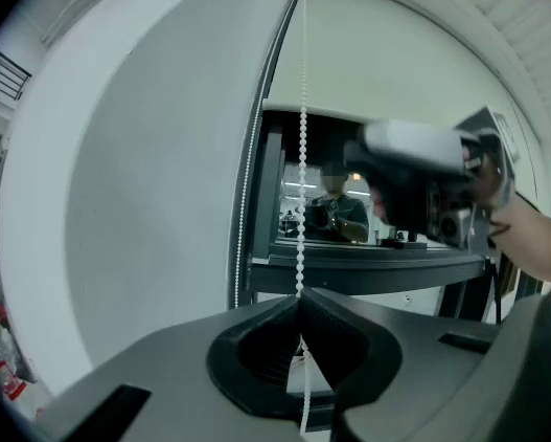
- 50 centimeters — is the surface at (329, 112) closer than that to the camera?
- yes
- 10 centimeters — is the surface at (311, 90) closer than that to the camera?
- no
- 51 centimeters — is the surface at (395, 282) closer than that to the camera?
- yes
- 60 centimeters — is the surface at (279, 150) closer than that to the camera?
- yes
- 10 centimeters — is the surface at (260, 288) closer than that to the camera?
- no
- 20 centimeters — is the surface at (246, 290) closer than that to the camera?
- no
